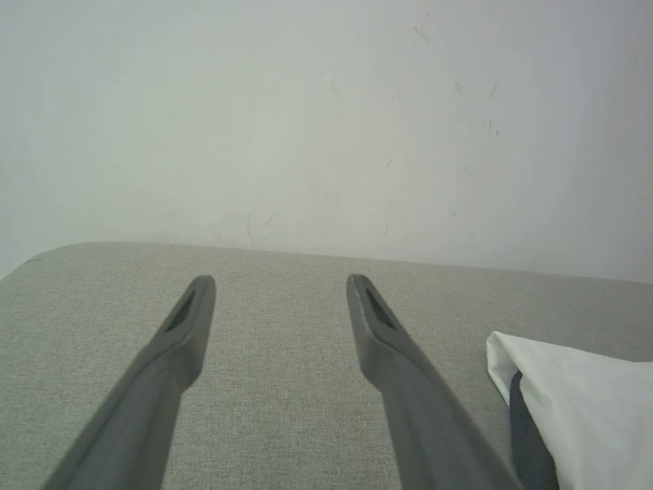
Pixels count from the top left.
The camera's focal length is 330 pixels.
lens-to-spot at pixel x=56, y=265 distance ... 377 mm
depth separation the spot at pixel x=400, y=309 to the spot at pixel x=472, y=77 ... 174 mm
relative depth the spot at pixel x=59, y=88 wrt the spot at pixel x=367, y=417 ... 211 mm
the spot at pixel x=190, y=443 camera range ... 207 mm
depth reading for the spot at pixel x=211, y=205 ... 592 mm
d(the spot at pixel x=472, y=77, the spot at pixel x=367, y=417) ... 539 mm
the spot at pixel x=400, y=309 to the spot at pixel x=190, y=443 straight line ... 245 mm
